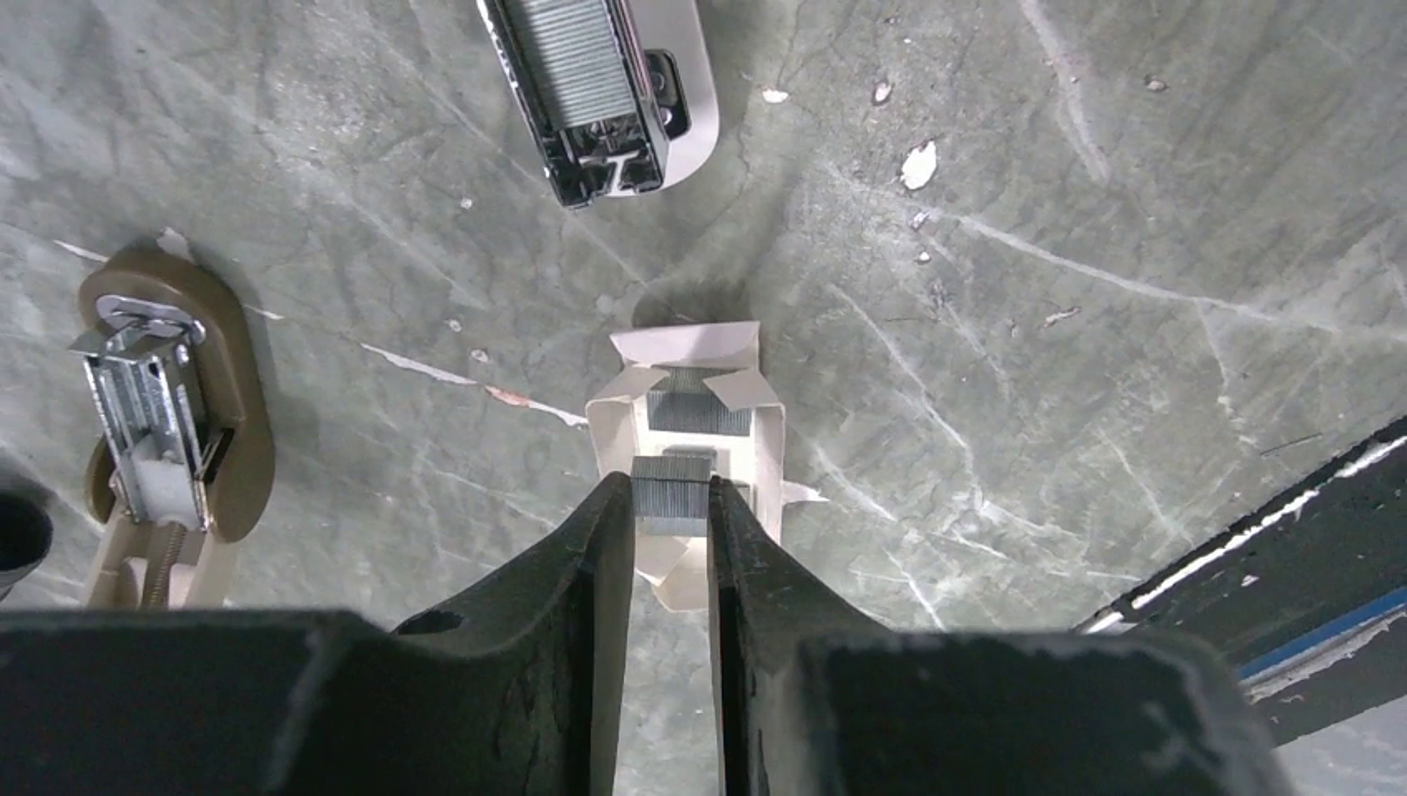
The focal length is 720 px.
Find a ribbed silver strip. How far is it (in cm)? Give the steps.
Pixel: (593, 90)
Opposite edges: (531, 69), (617, 44)
Size in pixels = sqrt((617 - 531)**2 + (69 - 44)**2) = 90 px
Physical size ~ 1.1 cm
Distance = focal length * physical size / size in pixels = 720 * 1.1 / 90 = 8.8 cm
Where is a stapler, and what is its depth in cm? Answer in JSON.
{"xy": [178, 485], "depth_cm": 15.5}
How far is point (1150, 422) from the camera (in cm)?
16.5
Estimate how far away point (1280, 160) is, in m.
0.123
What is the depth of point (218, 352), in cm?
14.6
